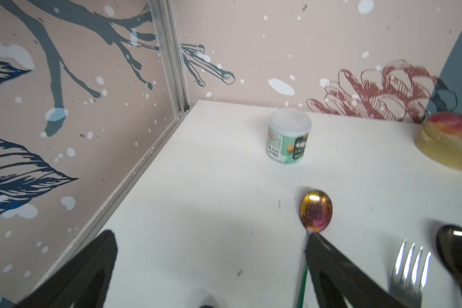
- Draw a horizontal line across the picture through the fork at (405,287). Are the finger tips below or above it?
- The finger tips appear above the fork at (405,287) in the picture.
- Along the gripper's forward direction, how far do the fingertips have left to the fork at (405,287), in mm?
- Something like 51 mm.
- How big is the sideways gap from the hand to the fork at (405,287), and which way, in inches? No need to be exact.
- Should be 8 in to the right.
